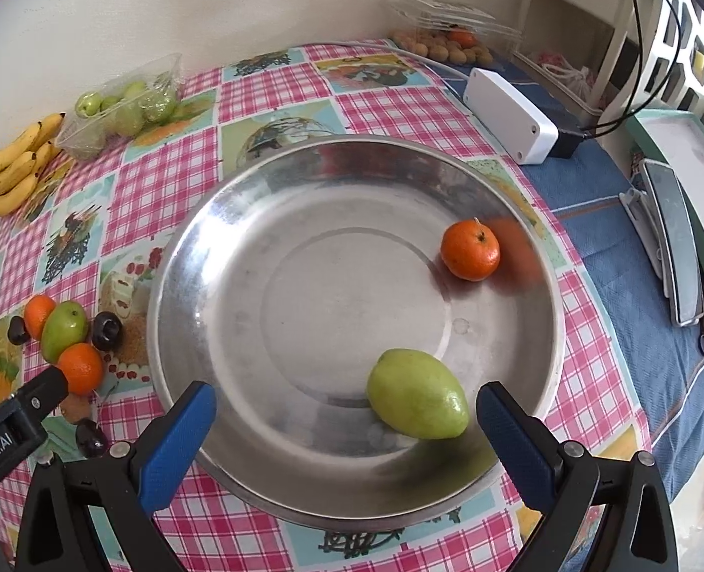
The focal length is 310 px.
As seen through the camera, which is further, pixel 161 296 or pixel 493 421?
pixel 161 296

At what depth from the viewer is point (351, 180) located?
0.708ft

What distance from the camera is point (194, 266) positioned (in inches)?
6.93

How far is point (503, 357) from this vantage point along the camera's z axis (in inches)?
6.41

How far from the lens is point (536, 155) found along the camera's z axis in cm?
22.9

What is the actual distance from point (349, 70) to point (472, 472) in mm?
412

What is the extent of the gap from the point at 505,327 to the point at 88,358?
0.27 metres

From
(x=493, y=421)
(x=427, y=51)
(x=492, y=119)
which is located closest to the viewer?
(x=493, y=421)

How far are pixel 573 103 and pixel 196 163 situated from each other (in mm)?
536

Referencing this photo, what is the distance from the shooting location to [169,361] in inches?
5.56

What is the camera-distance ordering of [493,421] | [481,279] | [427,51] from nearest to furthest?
[493,421], [481,279], [427,51]

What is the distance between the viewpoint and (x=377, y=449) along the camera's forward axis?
147mm

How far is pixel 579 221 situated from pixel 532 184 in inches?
2.17

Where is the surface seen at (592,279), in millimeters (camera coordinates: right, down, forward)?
(192, -7, 189)

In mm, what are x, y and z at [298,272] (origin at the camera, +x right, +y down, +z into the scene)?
(-34, -9, 194)

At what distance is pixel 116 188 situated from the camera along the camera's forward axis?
241mm

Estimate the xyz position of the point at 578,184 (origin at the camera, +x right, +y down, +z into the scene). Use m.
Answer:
(0.232, -0.106, 0.237)

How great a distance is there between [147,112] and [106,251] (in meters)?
0.18

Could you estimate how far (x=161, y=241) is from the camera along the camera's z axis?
0.21m

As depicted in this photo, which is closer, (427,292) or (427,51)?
(427,292)

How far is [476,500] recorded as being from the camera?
0.424 ft

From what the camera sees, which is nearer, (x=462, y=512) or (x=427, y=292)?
(x=462, y=512)

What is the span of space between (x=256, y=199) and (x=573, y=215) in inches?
10.46
